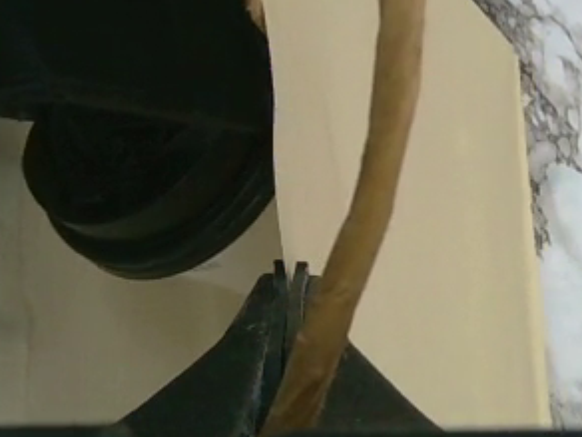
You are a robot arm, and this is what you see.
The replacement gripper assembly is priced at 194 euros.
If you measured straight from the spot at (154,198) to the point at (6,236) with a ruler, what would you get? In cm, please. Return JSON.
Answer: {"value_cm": 6.8}
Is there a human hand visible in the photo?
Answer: No, there is no human hand visible in the photo.
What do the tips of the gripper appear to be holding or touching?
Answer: The edge of a thin, pale sheet
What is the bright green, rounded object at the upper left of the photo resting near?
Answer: The rounded object at the upper left is black, not bright green, and it is beside a cream-coloured surface.
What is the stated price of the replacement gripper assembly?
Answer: 194 euros
